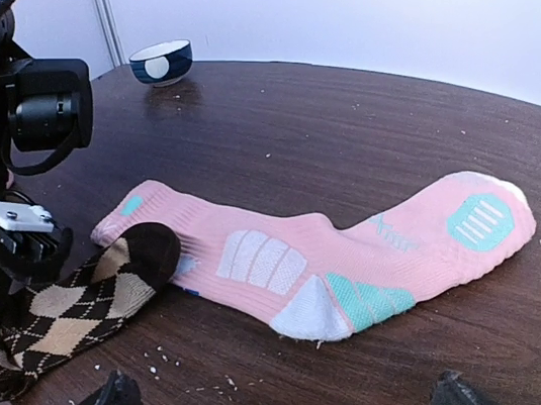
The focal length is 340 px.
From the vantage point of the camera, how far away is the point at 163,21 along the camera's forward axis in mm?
678

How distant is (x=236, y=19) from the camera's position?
1.967ft

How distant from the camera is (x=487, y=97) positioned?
42.4 centimetres

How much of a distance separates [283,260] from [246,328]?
50mm

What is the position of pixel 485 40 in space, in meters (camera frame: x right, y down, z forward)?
(0.326, -0.251, 0.412)

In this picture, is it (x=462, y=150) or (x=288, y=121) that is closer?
(x=462, y=150)

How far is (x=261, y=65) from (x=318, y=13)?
138mm

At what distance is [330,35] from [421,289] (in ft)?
1.589

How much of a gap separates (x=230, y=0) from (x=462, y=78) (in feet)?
1.454

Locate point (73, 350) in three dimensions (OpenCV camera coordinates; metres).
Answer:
(-0.134, 0.099, 0.190)

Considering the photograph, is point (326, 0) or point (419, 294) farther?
point (326, 0)

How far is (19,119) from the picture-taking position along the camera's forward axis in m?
0.196

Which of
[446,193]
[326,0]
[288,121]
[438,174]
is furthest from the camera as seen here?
[326,0]

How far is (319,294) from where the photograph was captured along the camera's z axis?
0.636ft

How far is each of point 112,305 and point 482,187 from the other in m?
0.289

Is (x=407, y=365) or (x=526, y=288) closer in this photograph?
(x=407, y=365)

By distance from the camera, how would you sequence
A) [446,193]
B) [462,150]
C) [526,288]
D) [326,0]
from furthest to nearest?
1. [326,0]
2. [462,150]
3. [446,193]
4. [526,288]

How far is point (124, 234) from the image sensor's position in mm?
245

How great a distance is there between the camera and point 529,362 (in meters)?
0.149

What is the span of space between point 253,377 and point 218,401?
24 millimetres

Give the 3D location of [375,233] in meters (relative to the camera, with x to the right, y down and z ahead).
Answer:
(0.074, 0.022, 0.234)

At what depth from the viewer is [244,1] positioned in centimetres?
56.8

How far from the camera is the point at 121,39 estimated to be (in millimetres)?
764
